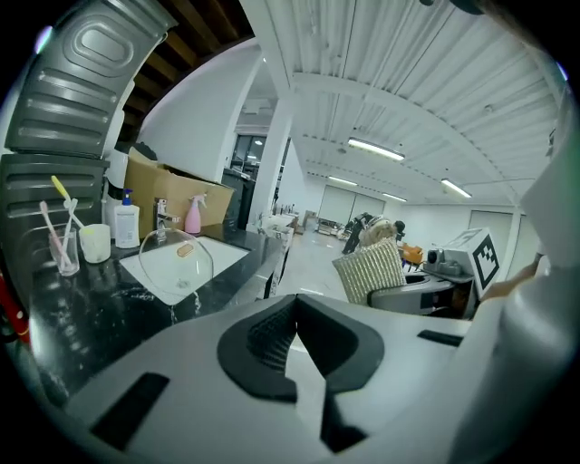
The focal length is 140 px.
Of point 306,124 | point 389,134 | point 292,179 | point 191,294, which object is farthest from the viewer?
point 292,179

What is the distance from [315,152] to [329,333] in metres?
4.498

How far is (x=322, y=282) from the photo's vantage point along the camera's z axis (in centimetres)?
214.9

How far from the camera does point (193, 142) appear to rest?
3.350 ft

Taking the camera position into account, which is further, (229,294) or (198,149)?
(198,149)

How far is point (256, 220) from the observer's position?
61.05 inches

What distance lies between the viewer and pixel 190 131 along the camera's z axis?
1.009 metres

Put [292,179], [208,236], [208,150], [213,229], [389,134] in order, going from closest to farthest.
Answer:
[208,236]
[213,229]
[208,150]
[389,134]
[292,179]

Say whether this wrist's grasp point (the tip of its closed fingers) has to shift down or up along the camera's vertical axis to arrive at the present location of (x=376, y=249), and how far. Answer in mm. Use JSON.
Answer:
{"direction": "up", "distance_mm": 25}

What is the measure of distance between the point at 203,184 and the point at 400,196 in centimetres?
566.0

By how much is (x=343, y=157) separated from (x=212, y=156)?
12.143 ft

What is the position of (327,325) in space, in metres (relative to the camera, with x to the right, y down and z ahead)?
(0.021, 0.058, 0.070)

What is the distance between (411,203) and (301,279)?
5.234m

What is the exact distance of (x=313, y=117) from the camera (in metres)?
2.280

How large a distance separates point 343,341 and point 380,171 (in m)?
4.864

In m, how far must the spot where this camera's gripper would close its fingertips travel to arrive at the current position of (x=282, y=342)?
0.043

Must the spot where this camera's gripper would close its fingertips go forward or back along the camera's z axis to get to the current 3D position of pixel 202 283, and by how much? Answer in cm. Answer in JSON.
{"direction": "forward", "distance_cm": 23.4}

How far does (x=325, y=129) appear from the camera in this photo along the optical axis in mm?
2579

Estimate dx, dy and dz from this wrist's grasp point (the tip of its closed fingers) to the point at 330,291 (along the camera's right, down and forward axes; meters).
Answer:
(0.570, 0.915, 1.816)

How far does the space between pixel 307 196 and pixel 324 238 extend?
161.0cm

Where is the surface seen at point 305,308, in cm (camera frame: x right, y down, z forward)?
(1.0, 5.8, 9.0)

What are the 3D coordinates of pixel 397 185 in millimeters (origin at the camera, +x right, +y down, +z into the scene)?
(3751, -1518, 4068)

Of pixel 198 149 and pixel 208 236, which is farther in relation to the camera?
pixel 198 149

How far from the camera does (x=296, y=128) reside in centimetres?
281.7

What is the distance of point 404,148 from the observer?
219.4 centimetres

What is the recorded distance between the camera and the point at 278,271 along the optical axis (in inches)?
55.01

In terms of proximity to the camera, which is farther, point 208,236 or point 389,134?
point 389,134
